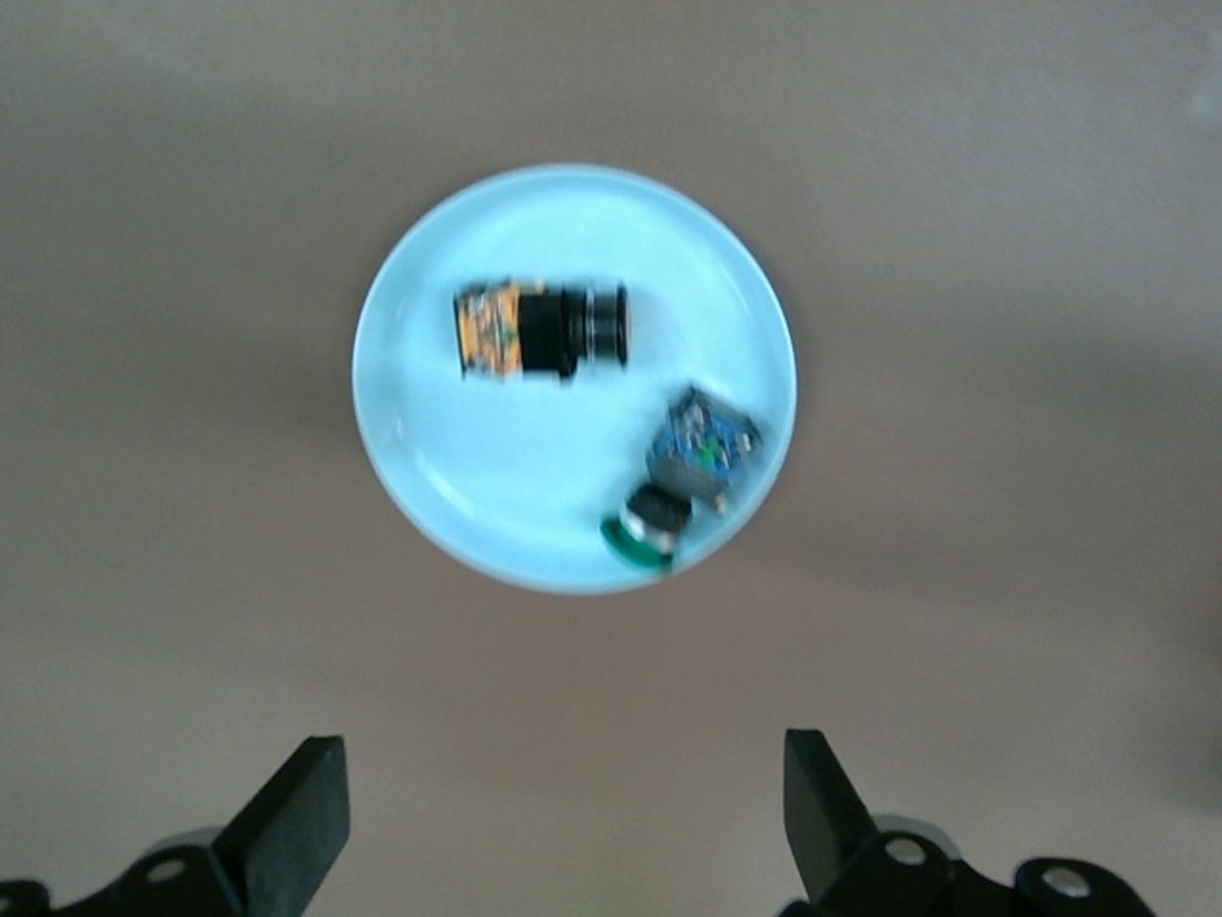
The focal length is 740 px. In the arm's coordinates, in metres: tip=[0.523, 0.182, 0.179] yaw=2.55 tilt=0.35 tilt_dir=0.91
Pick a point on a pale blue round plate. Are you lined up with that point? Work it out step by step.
Pale blue round plate: at (432, 461)
Where the gripper would land: (601, 426)
Error right in the image ~ -0.079 m
Error up in the image ~ -0.016 m
Image right, in the arm's axes = (cos(yaw), sin(yaw)) = (cos(2.55), sin(2.55)) = (-0.830, 0.558)
Image up, in the arm's axes = (-sin(yaw), cos(yaw)) = (-0.558, -0.830)
Move = error right * image right + error up * image up = -0.079 * (-0.830, 0.558) + (-0.016) * (-0.558, -0.830) = (0.074, -0.031) m
Target = tip + move = (0.523, 0.182) + (0.074, -0.031) = (0.597, 0.151) m
Length of the move = sqrt(0.074**2 + (-0.031)**2) = 0.080 m
Lined up (within 0.02 m)? 0.080 >= 0.02, so no
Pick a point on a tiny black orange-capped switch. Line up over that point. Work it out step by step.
Tiny black orange-capped switch: at (541, 331)
Where the gripper would land: (601, 426)
Error right in the image ~ -0.020 m
Error up in the image ~ 0.052 m
Image right, in the arm's axes = (cos(yaw), sin(yaw)) = (cos(2.55), sin(2.55)) = (-0.830, 0.558)
Image up, in the arm's axes = (-sin(yaw), cos(yaw)) = (-0.558, -0.830)
Move = error right * image right + error up * image up = -0.020 * (-0.830, 0.558) + 0.052 * (-0.558, -0.830) = (-0.012, -0.054) m
Target = tip + move = (0.523, 0.182) + (-0.012, -0.054) = (0.511, 0.128) m
Length of the move = sqrt((-0.012)**2 + (-0.054)**2) = 0.055 m
Lined up before the move (within 0.02 m)? 0.055 >= 0.02, so no
